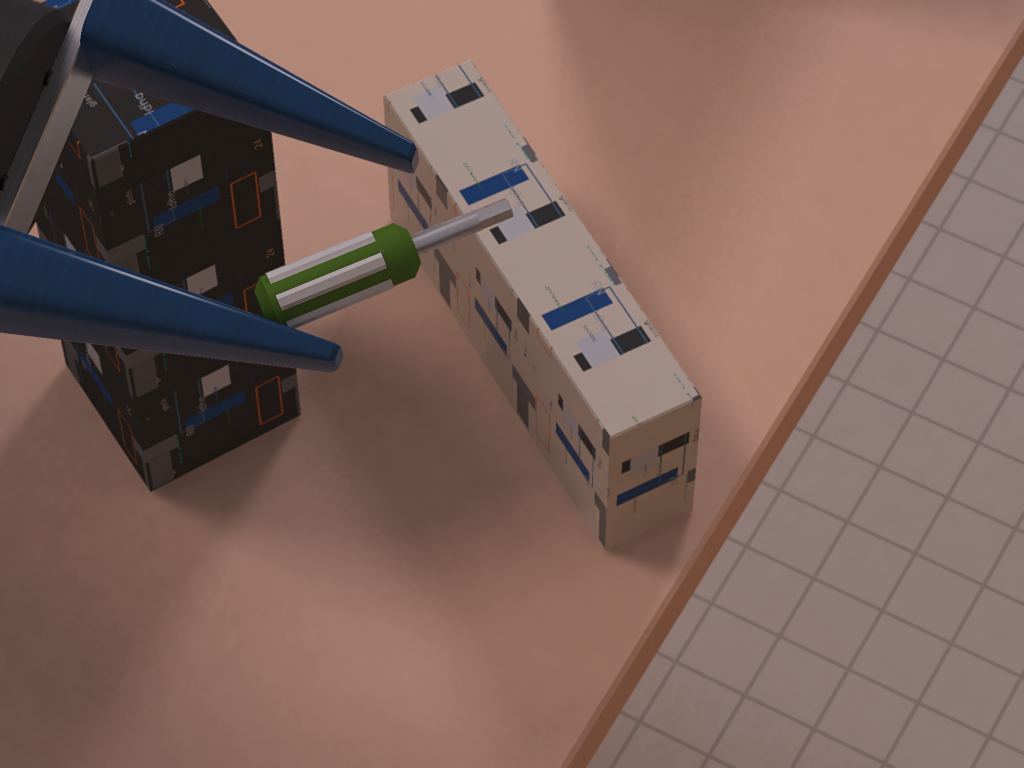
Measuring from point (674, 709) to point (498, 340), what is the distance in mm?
797

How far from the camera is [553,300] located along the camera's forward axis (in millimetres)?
1209

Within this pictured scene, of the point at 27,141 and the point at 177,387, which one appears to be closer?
the point at 27,141

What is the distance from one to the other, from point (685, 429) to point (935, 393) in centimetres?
97.1

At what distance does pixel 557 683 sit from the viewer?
121.1cm

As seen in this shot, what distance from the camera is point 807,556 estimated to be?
2076 millimetres

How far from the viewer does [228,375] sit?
4.024 feet

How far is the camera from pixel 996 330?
217.3 cm

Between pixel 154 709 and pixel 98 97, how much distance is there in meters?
0.243

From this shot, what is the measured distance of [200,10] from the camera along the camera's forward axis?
111.8 centimetres

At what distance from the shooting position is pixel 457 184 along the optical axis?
123.9 centimetres

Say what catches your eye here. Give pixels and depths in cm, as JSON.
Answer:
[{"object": "screwdriver", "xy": [361, 267], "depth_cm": 92.2}]

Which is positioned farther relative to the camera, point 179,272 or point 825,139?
point 825,139

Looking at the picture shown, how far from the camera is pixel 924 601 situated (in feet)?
6.750

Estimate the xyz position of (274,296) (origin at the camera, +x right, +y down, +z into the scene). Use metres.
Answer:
(-0.067, -0.025, 0.921)

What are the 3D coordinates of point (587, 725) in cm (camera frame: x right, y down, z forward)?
(2.8, 12.6, 120.2)

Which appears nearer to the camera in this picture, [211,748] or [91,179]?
[91,179]

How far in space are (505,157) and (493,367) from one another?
0.087 meters
